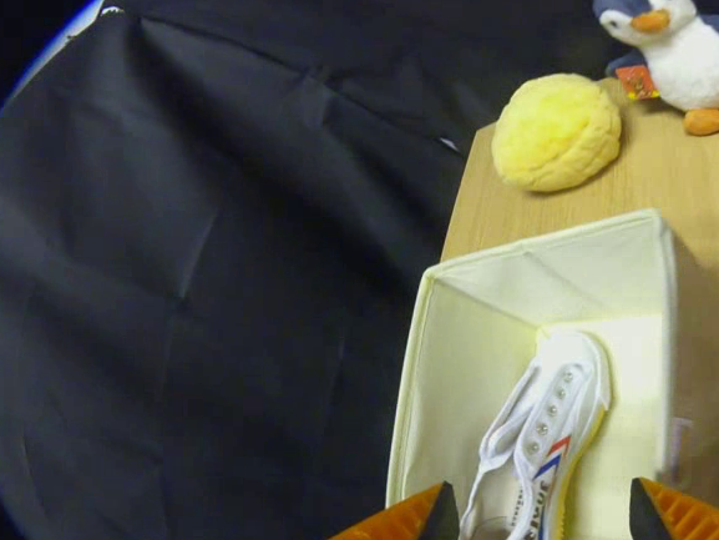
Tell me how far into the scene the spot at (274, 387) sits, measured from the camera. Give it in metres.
0.812 m.
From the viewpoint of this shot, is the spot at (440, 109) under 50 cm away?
No.
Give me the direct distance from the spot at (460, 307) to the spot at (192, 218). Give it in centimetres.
66.3 cm.
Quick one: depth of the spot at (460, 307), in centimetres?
32.1 cm.
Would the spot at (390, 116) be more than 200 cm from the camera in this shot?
No.
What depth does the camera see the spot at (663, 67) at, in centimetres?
28.2 cm.
